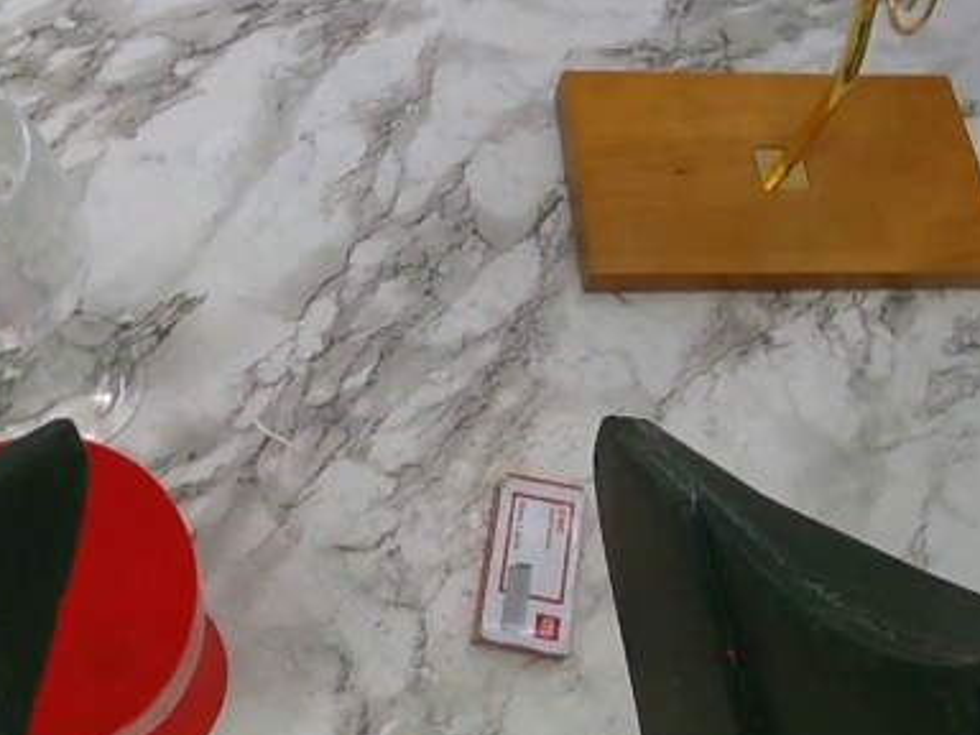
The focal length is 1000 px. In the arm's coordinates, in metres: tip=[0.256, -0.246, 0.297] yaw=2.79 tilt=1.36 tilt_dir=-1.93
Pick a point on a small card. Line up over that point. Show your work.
Small card: pixel (529, 565)
Spot straight below the gripper: (335, 694)
Offset right in the picture ~ 0.079 m
Offset up in the picture ~ 0.048 m
Picture right, in the arm's axes = (cos(yaw), sin(yaw)) = (cos(2.79), sin(2.79)) = (-0.939, 0.344)
Picture up, in the arm's axes = (-sin(yaw), cos(yaw)) = (-0.344, -0.939)
Move = offset right * picture right + offset up * picture up = 0.079 * (-0.939, 0.344) + 0.048 * (-0.344, -0.939) = (-0.091, -0.018) m
Goal = tip + move = (0.256, -0.246) + (-0.091, -0.018) = (0.165, -0.264) m
Length of the move = sqrt((-0.091)**2 + (-0.018)**2) = 0.093 m
Lined up to begin with (within 0.02 m)? 0.093 >= 0.02, so no
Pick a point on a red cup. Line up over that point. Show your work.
Red cup: pixel (133, 687)
Spot straight below the gripper: (335, 694)
Offset right in the picture ~ -0.048 m
Offset up in the picture ~ -0.019 m
Picture right, in the arm's axes = (cos(yaw), sin(yaw)) = (cos(2.79), sin(2.79)) = (-0.939, 0.344)
Picture up, in the arm's axes = (-sin(yaw), cos(yaw)) = (-0.344, -0.939)
Move = offset right * picture right + offset up * picture up = -0.048 * (-0.939, 0.344) + (-0.019) * (-0.344, -0.939) = (0.052, 0.001) m
Goal = tip + move = (0.256, -0.246) + (0.052, 0.001) = (0.308, -0.245) m
Length of the move = sqrt(0.052**2 + 0.001**2) = 0.052 m
Lined up to begin with (within 0.02 m)? 0.052 >= 0.02, so no
